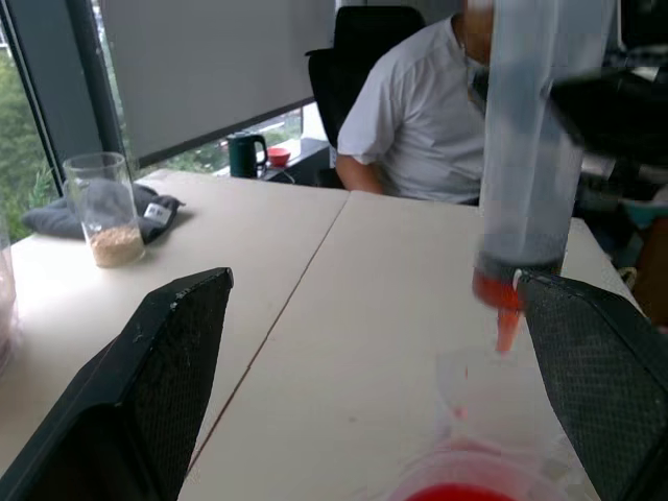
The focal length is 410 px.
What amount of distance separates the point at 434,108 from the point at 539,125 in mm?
824

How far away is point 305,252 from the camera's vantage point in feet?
1.76

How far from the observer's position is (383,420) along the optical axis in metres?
0.32

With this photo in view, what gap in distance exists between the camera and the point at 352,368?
0.36m

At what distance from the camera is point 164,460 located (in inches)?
2.57

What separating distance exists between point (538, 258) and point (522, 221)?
0.059 feet

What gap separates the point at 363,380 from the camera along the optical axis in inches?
13.78

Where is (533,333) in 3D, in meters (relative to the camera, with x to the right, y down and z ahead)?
(0.045, 0.019, 0.094)

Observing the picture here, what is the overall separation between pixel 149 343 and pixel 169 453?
1.9 centimetres

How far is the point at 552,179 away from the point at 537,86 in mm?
34

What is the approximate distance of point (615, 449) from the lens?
0.07 m

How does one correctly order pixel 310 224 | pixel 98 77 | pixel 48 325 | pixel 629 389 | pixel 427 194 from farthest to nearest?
pixel 427 194 → pixel 98 77 → pixel 310 224 → pixel 48 325 → pixel 629 389

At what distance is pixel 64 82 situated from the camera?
807mm

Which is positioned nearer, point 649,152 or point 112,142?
point 649,152

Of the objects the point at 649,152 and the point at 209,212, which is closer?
the point at 649,152

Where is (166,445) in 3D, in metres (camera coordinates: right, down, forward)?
(-0.027, 0.031, 0.066)

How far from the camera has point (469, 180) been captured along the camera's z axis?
98.8cm

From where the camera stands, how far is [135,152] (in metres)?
0.92

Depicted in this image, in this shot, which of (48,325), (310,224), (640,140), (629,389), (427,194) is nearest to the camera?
(629,389)

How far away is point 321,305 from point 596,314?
1.235 feet

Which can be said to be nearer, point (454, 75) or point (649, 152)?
point (649, 152)

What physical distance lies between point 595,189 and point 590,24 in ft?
0.24

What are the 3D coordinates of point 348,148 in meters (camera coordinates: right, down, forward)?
(0.031, -0.235, 0.948)
